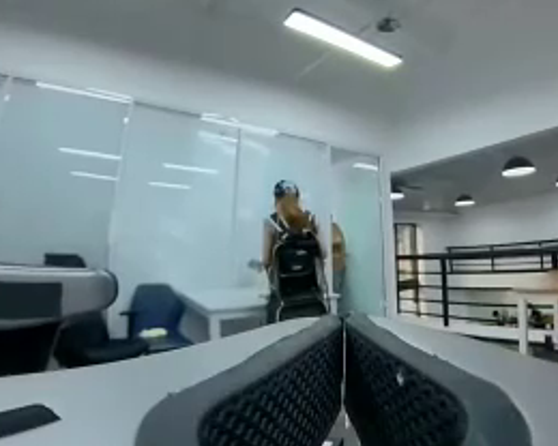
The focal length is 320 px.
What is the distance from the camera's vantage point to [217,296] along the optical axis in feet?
8.433

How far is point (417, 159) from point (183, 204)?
2.820 metres

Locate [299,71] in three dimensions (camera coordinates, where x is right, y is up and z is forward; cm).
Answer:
(20.5, 182.0, 363.7)

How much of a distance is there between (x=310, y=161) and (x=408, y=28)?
76.36 inches

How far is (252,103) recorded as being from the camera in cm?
336.0

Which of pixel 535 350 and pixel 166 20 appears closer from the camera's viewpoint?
pixel 535 350

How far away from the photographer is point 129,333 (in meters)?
2.433

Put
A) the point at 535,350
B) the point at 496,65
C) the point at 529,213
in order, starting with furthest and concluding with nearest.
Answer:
the point at 529,213 → the point at 496,65 → the point at 535,350

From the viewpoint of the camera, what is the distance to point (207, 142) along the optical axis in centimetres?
312.2

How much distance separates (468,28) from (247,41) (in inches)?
105.66

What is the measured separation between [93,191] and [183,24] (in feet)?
6.321

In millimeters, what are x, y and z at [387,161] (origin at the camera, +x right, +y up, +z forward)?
(1490, 826, 4236)

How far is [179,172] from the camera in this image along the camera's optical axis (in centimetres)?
298.7

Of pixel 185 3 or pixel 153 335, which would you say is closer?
pixel 153 335

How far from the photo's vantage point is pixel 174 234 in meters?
2.925

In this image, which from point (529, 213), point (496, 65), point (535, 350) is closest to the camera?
point (535, 350)

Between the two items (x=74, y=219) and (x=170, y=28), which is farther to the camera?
(x=170, y=28)

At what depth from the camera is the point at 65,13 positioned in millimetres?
2541

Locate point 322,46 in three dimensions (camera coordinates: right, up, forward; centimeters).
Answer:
(48.5, 215.7, 354.9)

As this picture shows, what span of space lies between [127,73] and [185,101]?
617 mm

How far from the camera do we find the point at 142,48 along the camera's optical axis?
2883 millimetres

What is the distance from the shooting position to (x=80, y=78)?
2632mm

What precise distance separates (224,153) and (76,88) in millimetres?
1495
